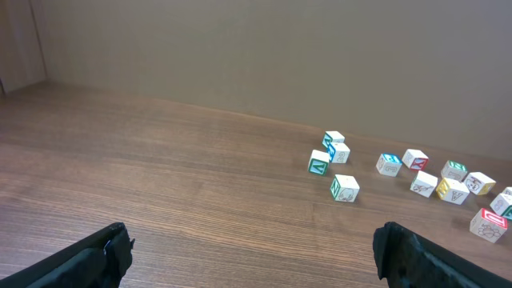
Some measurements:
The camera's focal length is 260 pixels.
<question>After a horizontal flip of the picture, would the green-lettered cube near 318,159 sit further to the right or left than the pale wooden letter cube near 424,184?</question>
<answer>right</answer>
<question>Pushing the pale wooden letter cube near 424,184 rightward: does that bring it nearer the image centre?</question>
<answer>no</answer>
